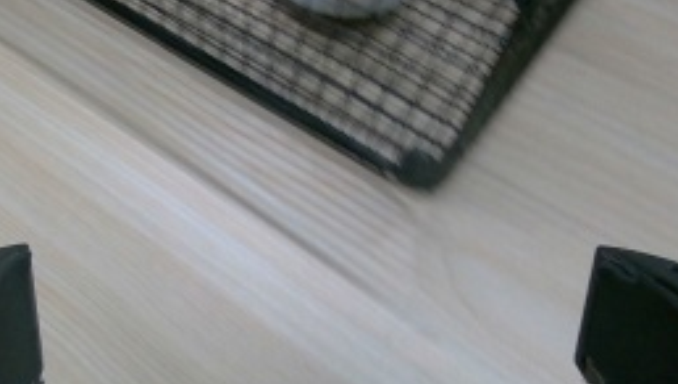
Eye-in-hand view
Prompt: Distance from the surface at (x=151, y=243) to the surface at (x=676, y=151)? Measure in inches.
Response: 9.7

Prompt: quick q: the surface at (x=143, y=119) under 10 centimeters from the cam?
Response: no

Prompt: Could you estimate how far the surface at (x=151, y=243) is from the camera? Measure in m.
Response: 0.215

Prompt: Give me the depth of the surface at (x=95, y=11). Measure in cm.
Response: 28.9

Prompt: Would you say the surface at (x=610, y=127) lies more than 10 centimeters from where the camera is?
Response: yes

